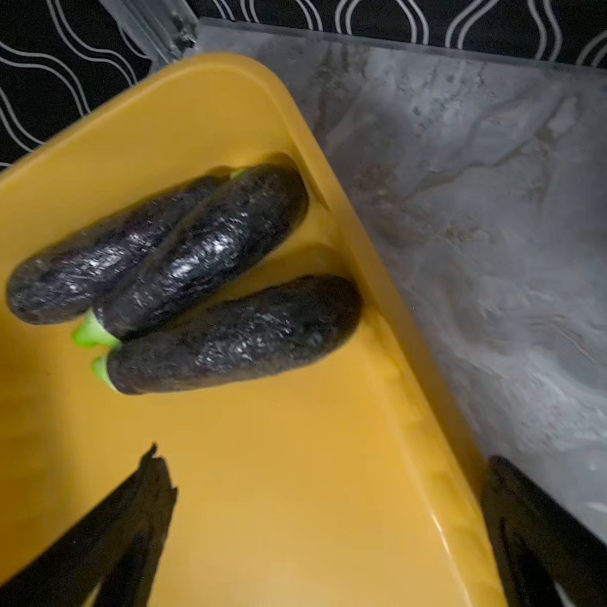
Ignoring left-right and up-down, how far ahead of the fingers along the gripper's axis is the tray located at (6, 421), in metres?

0.079 metres

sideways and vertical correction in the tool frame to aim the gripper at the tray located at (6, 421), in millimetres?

184 millimetres left, 65 millimetres down

